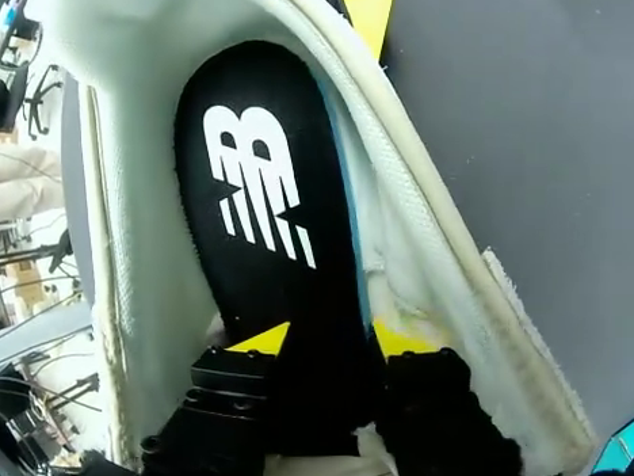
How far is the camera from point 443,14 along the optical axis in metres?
0.10

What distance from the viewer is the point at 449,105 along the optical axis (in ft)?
0.34

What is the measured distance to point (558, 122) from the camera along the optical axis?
0.09 metres

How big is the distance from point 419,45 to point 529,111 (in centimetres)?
5.9

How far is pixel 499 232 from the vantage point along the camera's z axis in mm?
106

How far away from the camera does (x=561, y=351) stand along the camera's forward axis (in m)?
0.10

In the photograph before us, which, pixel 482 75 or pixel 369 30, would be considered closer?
pixel 369 30

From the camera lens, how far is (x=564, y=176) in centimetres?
9.3

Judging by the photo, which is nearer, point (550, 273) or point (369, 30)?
point (369, 30)

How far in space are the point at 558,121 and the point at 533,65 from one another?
0.03 meters

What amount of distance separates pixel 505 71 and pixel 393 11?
0.199 feet

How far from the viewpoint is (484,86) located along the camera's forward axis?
9.8 cm

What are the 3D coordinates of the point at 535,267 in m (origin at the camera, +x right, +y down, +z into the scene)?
(0.099, 0.015, 0.103)

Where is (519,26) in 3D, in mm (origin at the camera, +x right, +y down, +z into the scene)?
(99, -104, 85)

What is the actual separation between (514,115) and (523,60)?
0.03 m

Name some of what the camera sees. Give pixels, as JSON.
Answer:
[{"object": "black insole", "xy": [256, 175]}]

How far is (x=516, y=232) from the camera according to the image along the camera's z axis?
104 millimetres
